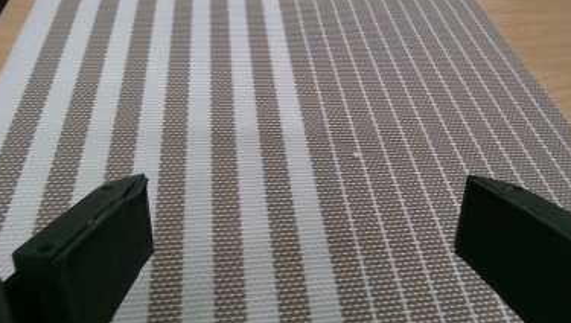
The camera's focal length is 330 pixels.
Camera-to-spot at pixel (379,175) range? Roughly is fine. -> The camera is 15 cm from the spot at pixel (379,175).
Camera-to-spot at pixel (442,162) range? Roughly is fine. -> The camera is 16 cm from the spot at pixel (442,162).
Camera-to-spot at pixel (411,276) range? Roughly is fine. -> The camera is 13 cm from the spot at pixel (411,276).
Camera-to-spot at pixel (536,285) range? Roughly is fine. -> The camera is 7 cm from the spot at pixel (536,285).
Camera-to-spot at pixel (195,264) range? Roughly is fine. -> The camera is 12 cm from the spot at pixel (195,264).
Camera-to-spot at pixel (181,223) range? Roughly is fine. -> The camera is 13 cm from the spot at pixel (181,223).
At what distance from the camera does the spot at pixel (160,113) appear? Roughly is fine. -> Roughly 16 cm.
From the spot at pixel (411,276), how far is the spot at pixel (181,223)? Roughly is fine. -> It comes to 9 cm.
